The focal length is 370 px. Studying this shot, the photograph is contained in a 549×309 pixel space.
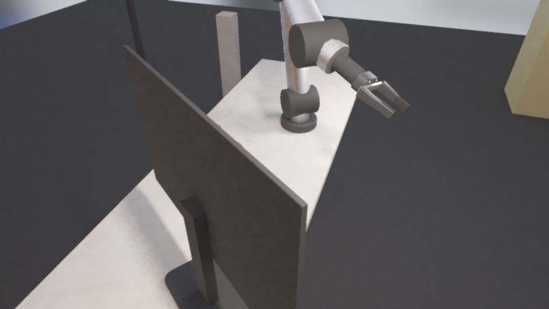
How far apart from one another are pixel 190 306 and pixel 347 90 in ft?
3.87

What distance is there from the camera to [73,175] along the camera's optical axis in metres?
2.41

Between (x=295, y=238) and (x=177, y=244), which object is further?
(x=177, y=244)

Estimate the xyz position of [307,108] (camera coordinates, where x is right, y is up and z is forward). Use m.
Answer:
(0.119, 0.168, 1.338)

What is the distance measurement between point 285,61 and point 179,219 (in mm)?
659

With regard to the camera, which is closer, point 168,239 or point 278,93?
point 168,239

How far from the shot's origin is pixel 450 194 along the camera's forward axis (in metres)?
2.26

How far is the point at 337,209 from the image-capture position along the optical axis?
7.071 feet

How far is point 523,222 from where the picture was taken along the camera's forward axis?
207.4 cm

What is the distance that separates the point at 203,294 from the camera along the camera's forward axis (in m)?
0.81

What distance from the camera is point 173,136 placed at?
661 millimetres

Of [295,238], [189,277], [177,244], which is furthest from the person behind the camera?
[177,244]

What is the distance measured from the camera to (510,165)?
2.49 metres

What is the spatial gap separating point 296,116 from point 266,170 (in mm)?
967

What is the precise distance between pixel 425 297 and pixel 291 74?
1.20 meters

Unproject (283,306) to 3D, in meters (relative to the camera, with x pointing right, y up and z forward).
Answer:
(0.013, -0.207, 0.505)

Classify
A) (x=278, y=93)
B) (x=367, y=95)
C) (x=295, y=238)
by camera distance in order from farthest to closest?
(x=278, y=93), (x=367, y=95), (x=295, y=238)

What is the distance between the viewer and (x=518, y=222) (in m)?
2.07

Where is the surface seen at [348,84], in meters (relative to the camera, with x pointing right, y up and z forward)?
(0.345, 0.322, 1.714)

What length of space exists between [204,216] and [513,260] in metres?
1.85

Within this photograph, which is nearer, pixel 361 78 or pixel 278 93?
pixel 361 78

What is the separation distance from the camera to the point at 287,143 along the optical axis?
132.6 cm

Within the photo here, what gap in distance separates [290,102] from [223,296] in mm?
716
